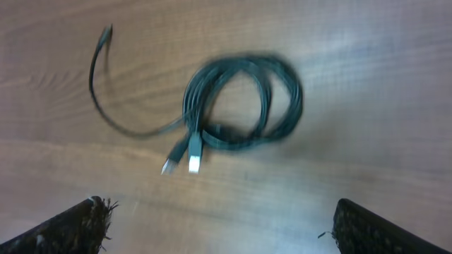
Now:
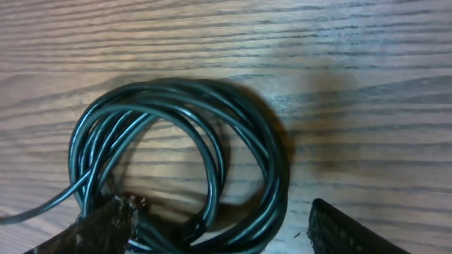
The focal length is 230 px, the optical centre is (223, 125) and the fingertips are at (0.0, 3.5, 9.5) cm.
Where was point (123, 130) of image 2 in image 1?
[215, 81]
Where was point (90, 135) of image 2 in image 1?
[197, 85]
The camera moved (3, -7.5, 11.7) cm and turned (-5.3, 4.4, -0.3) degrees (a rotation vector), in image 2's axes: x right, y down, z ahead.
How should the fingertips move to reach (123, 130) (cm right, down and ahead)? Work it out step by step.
Same point in image 1: (215, 81)
Lens distortion: small
With the camera's turn undone = (215, 81) rotated by (5.3, -4.4, 0.3) degrees = (197, 58)
Disparity in x = 197 - 123 = 74 px
Pixels from centre = 197 - 223 = -26 px
Depth = (focal length × move right - pixels from centre × move ahead) / disparity = (230 × 3 - (-26) × 11.7) / 74 = (690 - (-304.2)) / 74 = 994.2 / 74 = 13.4 cm
Right of the camera = (x - centre x) × depth / focal length = (123 - 223) × 13.4 / 230 = -5.8 cm
Down from the camera = (y - centre y) × depth / focal length = (130 - 125) × 13.4 / 230 = 0.3 cm
From the fingertips = (right, down, depth) - fingertips = (-5.8, 0.3, 13.4) - (0.0, 3.5, 9.5) = (-5.8, -3.2, 3.9) cm
Would the fingertips close on that exact spot? no
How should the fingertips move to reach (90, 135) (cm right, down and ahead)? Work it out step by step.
Same point in image 1: (197, 85)
Lens distortion: small
With the camera's turn undone = (197, 85) rotated by (5.3, -4.4, 0.3) degrees = (178, 62)
Disparity in x = 178 - 90 = 88 px
Pixels from centre = 178 - 223 = -45 px
Depth = (focal length × move right - pixels from centre × move ahead) / disparity = (230 × 3 - (-45) × 11.7) / 88 = (690 - (-526.5)) / 88 = 1216.5 / 88 = 13.8 cm
Right of the camera ≈ -8.1 cm
Down from the camera ≈ 0.6 cm
From the fingertips = (right, down, depth) - fingertips = (-8.1, 0.6, 13.8) - (0.0, 3.5, 9.5) = (-8.1, -2.9, 4.3) cm
Would the fingertips close on that exact spot? no
